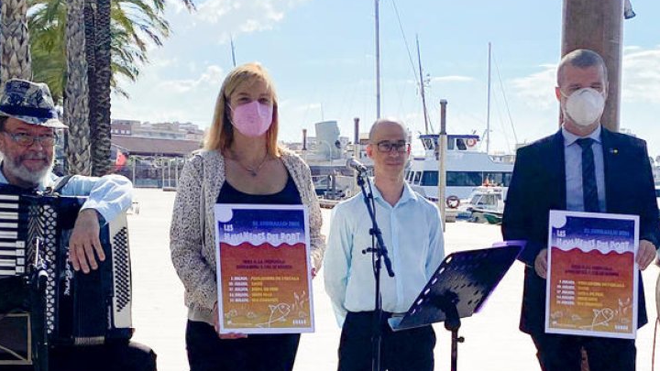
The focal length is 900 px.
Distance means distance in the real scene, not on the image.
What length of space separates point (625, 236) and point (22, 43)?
12346 mm

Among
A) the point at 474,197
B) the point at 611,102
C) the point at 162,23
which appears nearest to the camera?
the point at 611,102

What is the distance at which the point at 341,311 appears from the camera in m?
4.11

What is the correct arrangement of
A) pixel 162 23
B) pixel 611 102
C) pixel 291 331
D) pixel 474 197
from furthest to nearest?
pixel 474 197
pixel 162 23
pixel 611 102
pixel 291 331

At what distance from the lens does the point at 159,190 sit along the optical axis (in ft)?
198

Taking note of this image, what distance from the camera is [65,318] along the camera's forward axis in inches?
152

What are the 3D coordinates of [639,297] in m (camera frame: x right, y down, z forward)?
(1.35, 0.49, 3.87)

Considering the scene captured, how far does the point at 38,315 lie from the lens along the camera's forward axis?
3445 mm

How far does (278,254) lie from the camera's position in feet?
12.1

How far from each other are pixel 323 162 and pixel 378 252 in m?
68.0

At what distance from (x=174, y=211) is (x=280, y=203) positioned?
19.6 inches

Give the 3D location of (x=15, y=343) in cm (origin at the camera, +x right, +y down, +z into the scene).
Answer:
(-120, 60, 349)

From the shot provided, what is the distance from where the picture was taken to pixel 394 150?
3.99 metres

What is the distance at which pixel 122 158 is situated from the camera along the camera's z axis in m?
14.9

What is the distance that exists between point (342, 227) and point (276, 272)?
50 centimetres

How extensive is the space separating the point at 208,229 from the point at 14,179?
37.3 inches

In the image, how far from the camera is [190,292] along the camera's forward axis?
3768 mm

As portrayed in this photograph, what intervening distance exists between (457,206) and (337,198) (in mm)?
11426

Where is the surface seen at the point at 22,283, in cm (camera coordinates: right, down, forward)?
(-115, 37, 342)

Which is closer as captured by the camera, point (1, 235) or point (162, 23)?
point (1, 235)

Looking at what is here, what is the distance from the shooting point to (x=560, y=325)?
3787 millimetres

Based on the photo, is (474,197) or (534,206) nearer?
(534,206)
